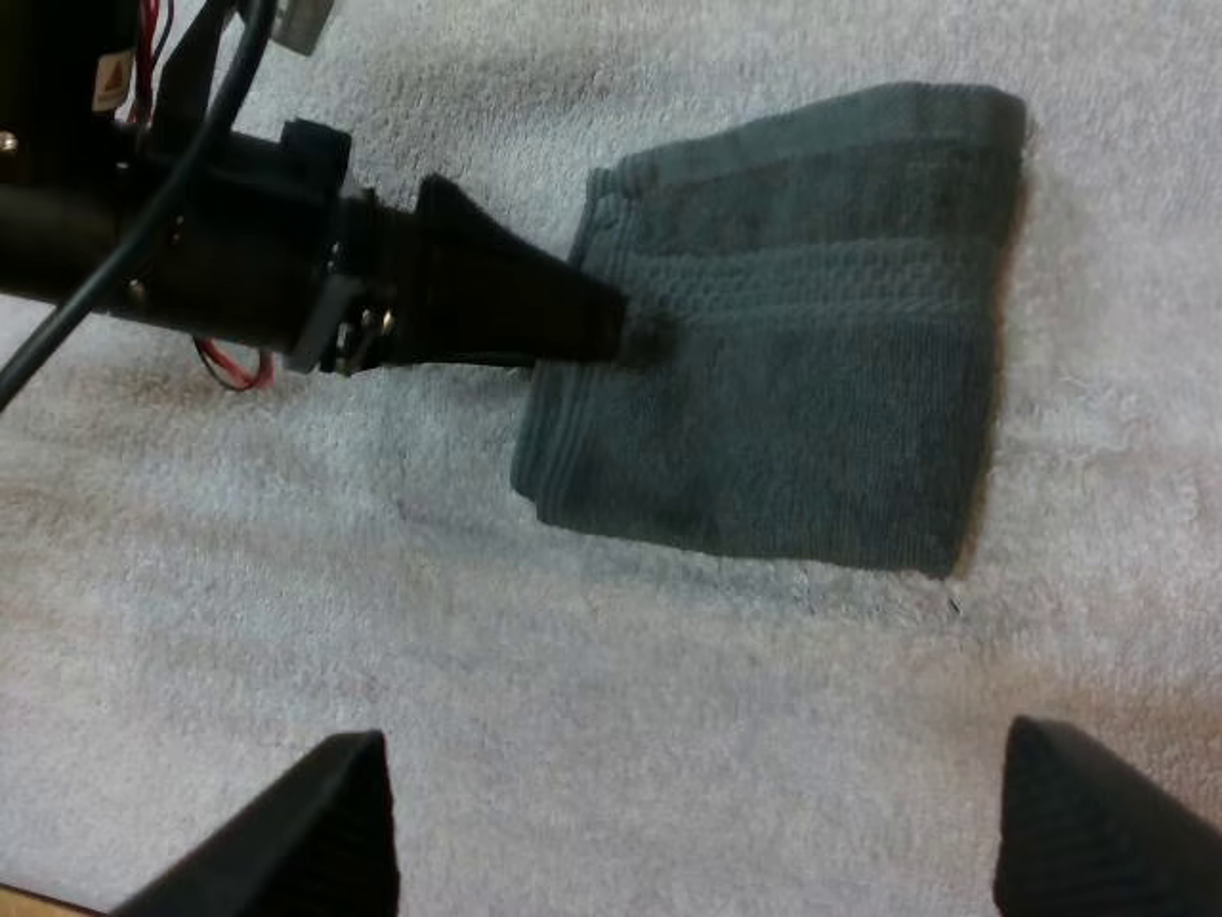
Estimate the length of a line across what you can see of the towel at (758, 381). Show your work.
True size ≈ 15.7 cm
Endpoints: (737, 554), (792, 112)
Size in pixels = √((792 - 737)² + (554 - 112)²) = 445 px
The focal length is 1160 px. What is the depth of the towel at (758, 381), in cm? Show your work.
Depth = focal length × true size / size in pixels = 1160 × 15.7 / 445 = 40.9 cm
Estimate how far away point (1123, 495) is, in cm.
34.8
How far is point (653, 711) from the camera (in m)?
0.39
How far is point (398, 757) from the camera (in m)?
0.41
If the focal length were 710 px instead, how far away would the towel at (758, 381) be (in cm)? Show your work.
Depth = focal length × true size / size in pixels = 710 × 15.7 / 445 = 25.0 cm
